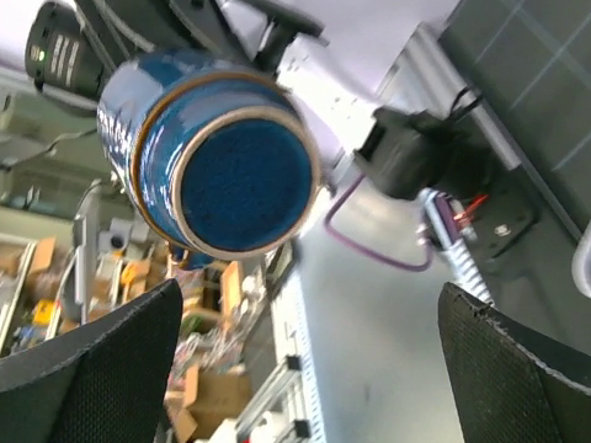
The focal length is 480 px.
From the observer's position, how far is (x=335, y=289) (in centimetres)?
78.7

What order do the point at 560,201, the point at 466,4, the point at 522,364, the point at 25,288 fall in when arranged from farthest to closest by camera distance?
the point at 25,288, the point at 466,4, the point at 560,201, the point at 522,364

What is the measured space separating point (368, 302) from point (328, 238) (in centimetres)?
19.4

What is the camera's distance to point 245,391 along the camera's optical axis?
11.016 feet

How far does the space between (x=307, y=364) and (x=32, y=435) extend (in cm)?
76.9

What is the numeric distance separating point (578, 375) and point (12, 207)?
467.1cm

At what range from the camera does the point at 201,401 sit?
3.150 meters

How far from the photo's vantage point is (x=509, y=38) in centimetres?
54.7

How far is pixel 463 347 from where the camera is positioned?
0.123 m

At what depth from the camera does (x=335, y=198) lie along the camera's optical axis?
85.7 centimetres

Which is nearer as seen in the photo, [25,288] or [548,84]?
[548,84]

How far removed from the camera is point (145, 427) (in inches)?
4.70

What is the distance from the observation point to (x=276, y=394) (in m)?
0.875

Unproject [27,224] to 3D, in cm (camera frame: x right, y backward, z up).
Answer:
(-222.9, -409.8, -2.8)

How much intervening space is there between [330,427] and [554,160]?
48.6cm

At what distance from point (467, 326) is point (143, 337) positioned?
81 millimetres

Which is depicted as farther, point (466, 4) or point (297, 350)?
point (297, 350)

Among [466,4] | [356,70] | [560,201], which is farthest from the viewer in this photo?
[356,70]

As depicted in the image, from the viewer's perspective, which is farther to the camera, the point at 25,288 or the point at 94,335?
the point at 25,288

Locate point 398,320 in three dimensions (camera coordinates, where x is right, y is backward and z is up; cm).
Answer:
(13.3, -61.3, -12.8)

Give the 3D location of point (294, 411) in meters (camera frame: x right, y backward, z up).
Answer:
(-0.001, -0.815, -0.325)

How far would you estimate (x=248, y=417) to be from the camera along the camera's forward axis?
0.948 m

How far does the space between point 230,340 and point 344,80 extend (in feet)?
10.485
